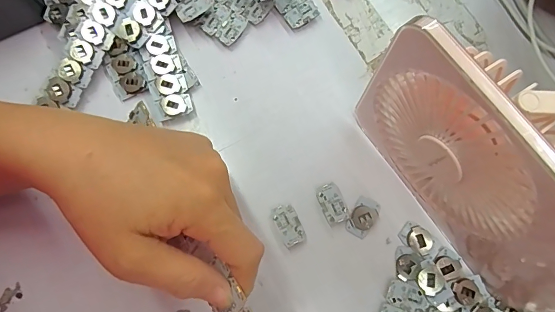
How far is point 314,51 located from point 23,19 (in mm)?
250

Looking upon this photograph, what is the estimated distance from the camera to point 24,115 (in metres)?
0.202

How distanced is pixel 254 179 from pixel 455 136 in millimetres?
147

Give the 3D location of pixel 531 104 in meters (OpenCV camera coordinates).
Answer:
(0.113, -0.023, 0.166)

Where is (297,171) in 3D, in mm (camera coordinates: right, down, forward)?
(16, 12, 296)

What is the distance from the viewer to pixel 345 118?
306mm

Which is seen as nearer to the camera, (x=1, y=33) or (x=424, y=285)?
(x=424, y=285)

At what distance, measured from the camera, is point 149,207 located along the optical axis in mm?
175

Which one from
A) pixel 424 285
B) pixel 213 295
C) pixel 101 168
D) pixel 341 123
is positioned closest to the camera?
pixel 101 168

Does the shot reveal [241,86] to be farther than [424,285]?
Yes

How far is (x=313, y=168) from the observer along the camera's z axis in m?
0.296

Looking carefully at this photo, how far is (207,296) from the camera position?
199 millimetres

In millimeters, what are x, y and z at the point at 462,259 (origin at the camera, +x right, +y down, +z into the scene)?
(138, 77, 279)

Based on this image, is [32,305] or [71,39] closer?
[32,305]

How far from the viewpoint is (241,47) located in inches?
12.78

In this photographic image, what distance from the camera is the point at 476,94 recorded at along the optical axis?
176mm

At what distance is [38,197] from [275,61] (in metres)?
0.218

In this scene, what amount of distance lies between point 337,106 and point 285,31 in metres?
0.083

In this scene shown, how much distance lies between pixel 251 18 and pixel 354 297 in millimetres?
243

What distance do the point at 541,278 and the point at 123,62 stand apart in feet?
1.186

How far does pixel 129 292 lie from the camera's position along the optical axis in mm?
272

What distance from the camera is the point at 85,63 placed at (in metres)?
0.304

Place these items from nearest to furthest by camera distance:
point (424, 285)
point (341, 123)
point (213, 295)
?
point (213, 295) → point (424, 285) → point (341, 123)
